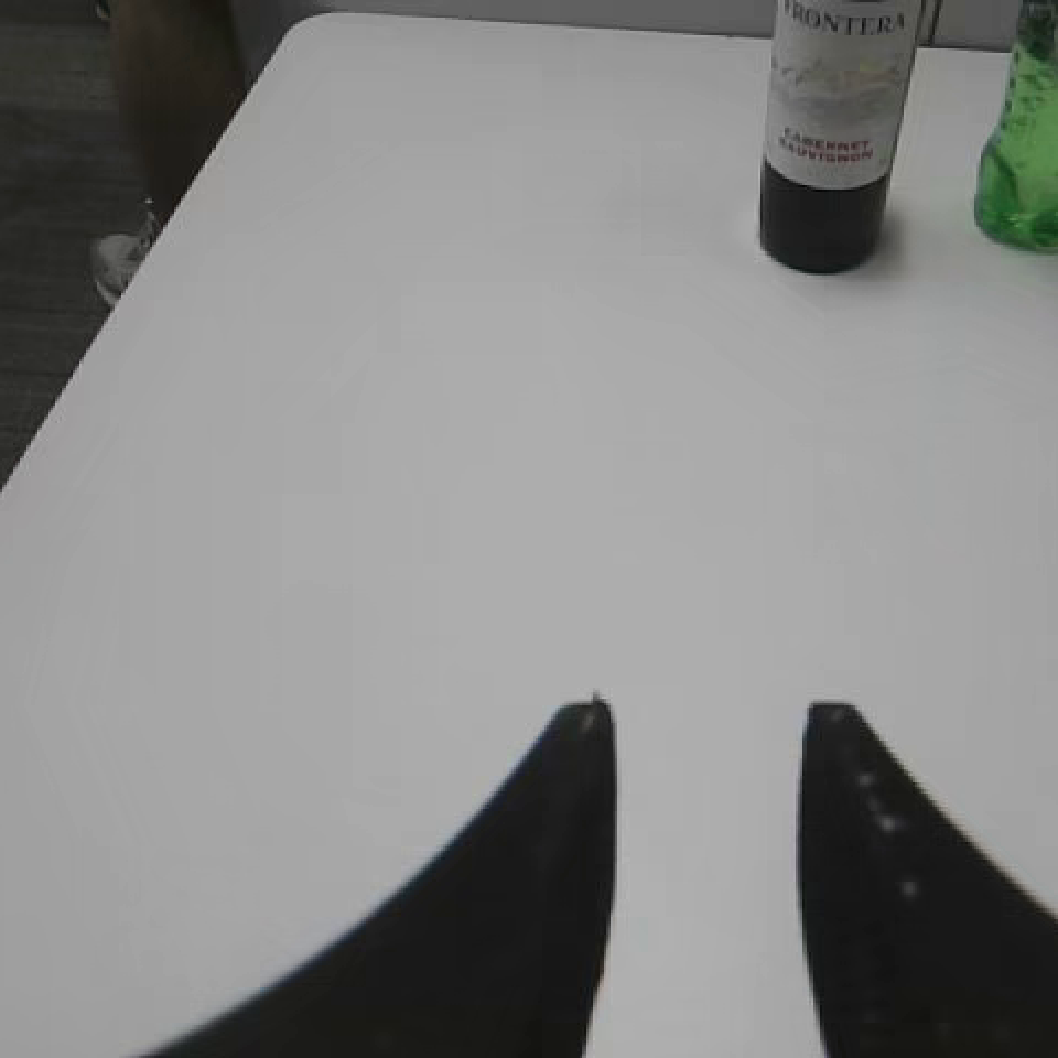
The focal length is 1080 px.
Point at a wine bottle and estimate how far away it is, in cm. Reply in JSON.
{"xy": [832, 122], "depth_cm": 46.7}
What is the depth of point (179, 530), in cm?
43.1
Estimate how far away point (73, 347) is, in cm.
156.0
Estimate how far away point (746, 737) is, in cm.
37.1
